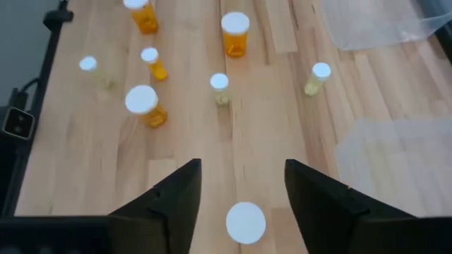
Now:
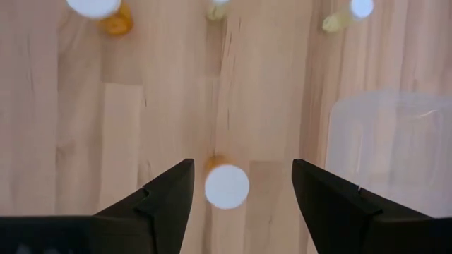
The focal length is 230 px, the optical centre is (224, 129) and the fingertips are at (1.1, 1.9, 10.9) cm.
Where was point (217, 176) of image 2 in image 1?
[236, 213]
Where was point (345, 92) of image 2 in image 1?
[341, 134]
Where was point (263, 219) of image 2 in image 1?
out of view
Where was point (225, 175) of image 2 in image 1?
[243, 212]
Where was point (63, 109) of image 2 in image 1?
[119, 183]
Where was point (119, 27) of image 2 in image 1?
[158, 120]
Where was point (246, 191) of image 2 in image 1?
[263, 226]
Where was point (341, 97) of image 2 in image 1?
[340, 139]
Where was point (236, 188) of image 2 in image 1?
[254, 224]
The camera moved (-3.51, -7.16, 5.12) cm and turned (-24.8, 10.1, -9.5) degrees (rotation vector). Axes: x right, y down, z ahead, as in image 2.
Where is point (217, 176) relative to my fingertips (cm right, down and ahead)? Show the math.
In image 1: (236, 213)
Lens distortion: small
Without the rotation = (236, 213) rotated by (24.8, -10.1, 9.5) degrees = (190, 108)
Parallax in y = 108 - 176 = -68 px
Pixels from centre = 108 - 129 = -21 px
Depth = (focal length * move down - pixels from centre * move ahead) / parallax = (230 * (-7.16) - (-21) * 5.12) / (-68) = (-1646.8 - (-107.52)) / (-68) = -1539.28 / (-68) = 22.6 cm
Right of the camera = (x - centre x) * depth / focal length = (217 - 224) * 22.6 / 230 = -0.7 cm
Down from the camera = (y - centre y) * depth / focal length = (176 - 129) * 22.6 / 230 = 4.6 cm
Offset = (right, down, depth) - fingertips = (-0.7, 4.6, 22.6) - (1.1, 1.9, 10.9) = (-1.8, 2.7, 11.7) cm
Between the fingers? no
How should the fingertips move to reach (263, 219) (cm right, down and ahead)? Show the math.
In image 1: out of view, so can't triangulate
Depth: about 30.8 cm
Right of the camera = (x - centre x) * depth / focal length = (263 - 224) * 30.8 / 230 = 5.2 cm
Down from the camera = (y - centre y) * depth / focal length = (219 - 129) * 30.8 / 230 = 12.1 cm
Offset = (right, down, depth) - fingertips = (5.2, 12.1, 30.8) - (1.1, 1.9, 10.9) = (4.1, 10.2, 19.9) cm
Between the fingers? no
